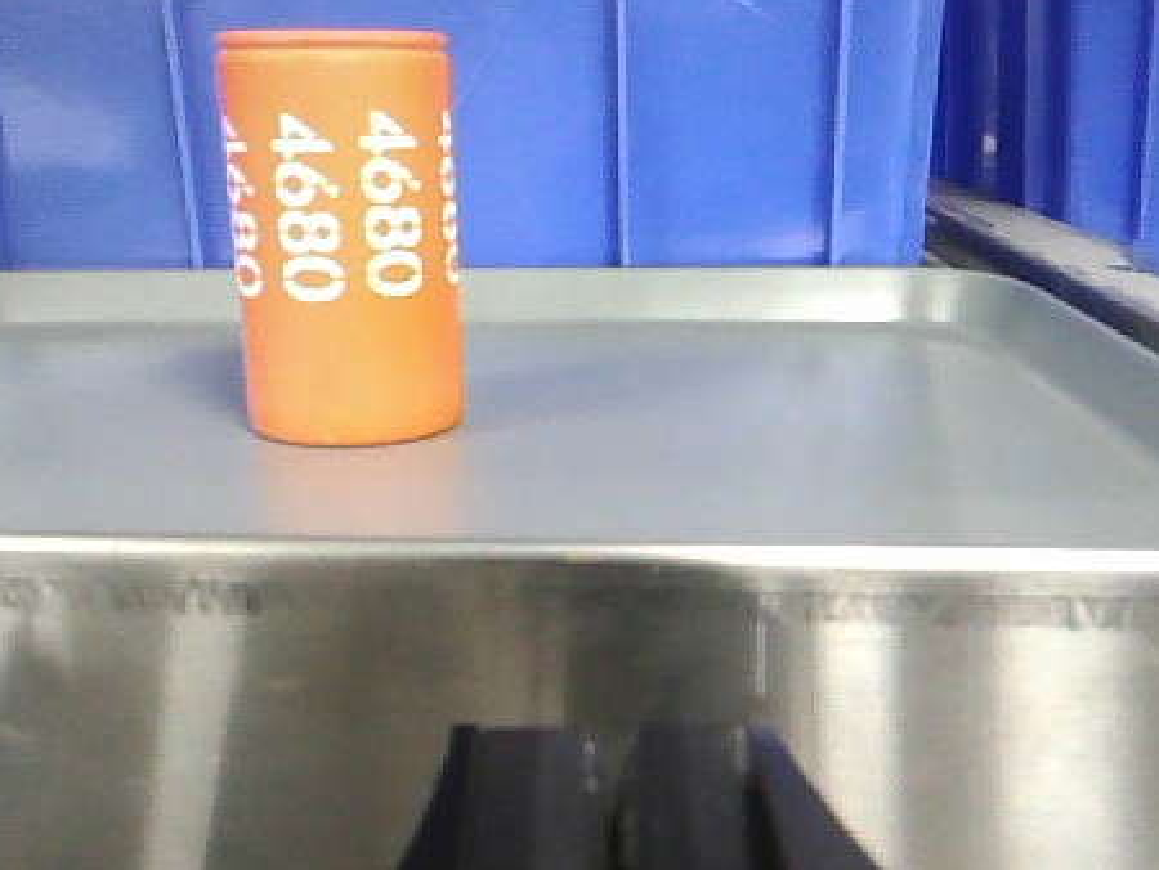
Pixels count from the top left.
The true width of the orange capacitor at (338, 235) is 4.4 cm.
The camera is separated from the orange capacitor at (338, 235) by 24.6 cm.
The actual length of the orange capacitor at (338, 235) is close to 7.9 cm.
